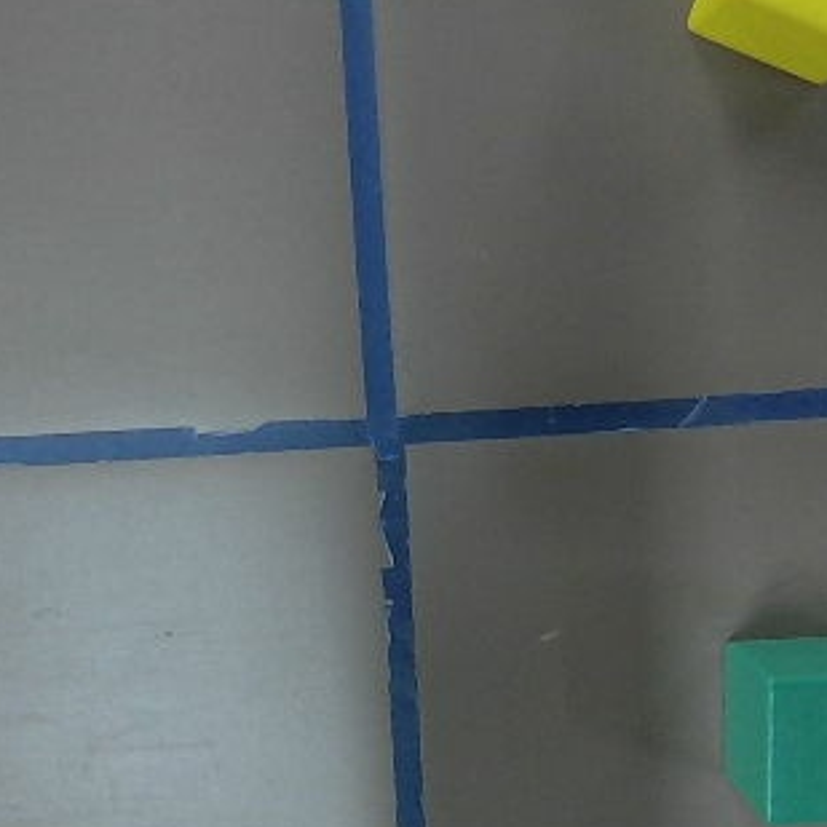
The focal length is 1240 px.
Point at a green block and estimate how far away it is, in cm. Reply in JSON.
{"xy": [825, 707], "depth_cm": 38.6}
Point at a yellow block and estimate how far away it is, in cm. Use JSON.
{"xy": [806, 9], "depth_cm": 34.7}
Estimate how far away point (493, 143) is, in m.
0.397
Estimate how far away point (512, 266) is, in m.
0.405
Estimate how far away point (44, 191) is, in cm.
39.5
